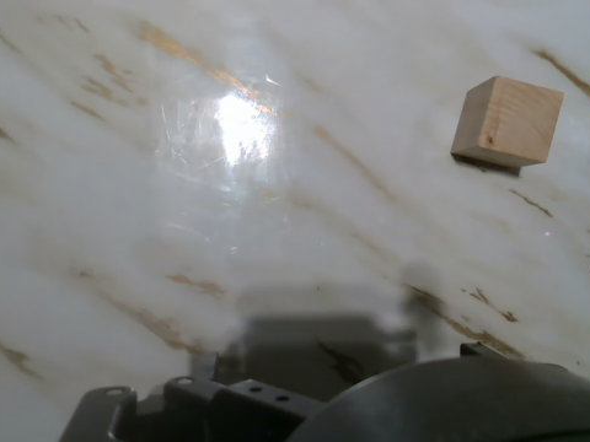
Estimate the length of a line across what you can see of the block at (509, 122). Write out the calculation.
Actual span ~ 6.2 cm
Endpoints: (463, 111), (552, 134)
Span in pixels = sqrt((552 - 463)**2 + (134 - 111)**2) = 92 px
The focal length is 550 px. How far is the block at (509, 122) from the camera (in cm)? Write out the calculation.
Distance = focal length * actual span / span in pixels = 550 * 6.2 / 92 = 37.1 cm
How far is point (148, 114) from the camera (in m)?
0.423
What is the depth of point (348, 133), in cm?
42.3
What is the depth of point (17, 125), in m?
0.424
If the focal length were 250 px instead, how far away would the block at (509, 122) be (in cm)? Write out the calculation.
Distance = focal length * actual span / span in pixels = 250 * 6.2 / 92 = 16.8 cm
